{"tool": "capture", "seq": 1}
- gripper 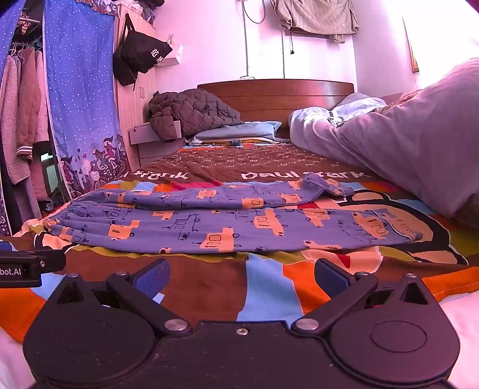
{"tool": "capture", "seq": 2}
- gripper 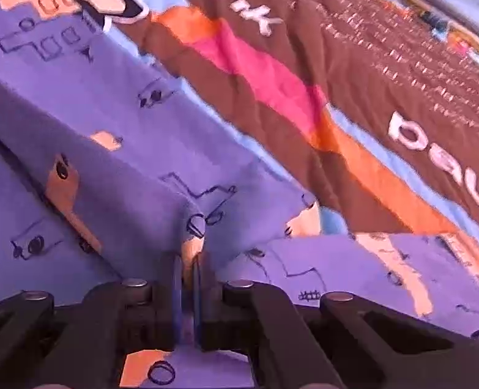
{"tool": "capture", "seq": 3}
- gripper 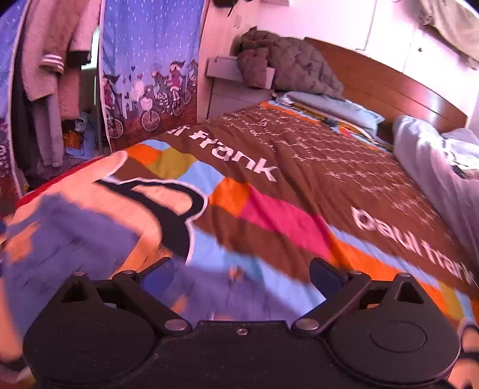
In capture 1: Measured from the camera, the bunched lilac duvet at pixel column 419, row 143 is 34.0 centimetres away.
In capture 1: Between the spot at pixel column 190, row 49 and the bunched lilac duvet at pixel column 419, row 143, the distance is 223.5 centimetres.
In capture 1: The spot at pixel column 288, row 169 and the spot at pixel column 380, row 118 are 35.5 centimetres apart.
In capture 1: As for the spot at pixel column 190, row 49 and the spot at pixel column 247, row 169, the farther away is the spot at pixel column 190, row 49.
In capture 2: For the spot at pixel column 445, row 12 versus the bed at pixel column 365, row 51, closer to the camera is the bed at pixel column 365, row 51.
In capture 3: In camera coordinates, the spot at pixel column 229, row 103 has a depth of 135.9 centimetres.
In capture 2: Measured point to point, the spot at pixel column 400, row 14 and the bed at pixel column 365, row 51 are 54.0 centimetres apart.
